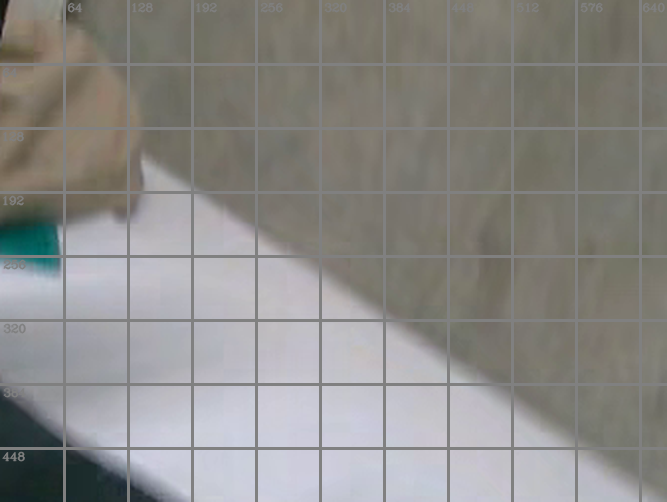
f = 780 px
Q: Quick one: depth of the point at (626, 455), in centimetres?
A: 64.7 centimetres
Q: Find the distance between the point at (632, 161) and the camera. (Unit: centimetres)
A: 63.0 centimetres
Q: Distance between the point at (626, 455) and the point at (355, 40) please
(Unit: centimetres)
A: 44.3 centimetres
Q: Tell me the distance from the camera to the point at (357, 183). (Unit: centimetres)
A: 75.8 centimetres
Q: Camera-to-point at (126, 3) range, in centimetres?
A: 89.5 centimetres
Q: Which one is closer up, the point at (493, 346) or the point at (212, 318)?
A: the point at (212, 318)
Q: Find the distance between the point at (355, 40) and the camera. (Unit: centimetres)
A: 74.9 centimetres
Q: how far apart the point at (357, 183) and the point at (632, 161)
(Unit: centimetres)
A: 25.5 centimetres
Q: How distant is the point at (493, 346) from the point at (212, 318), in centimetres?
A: 26.2 centimetres
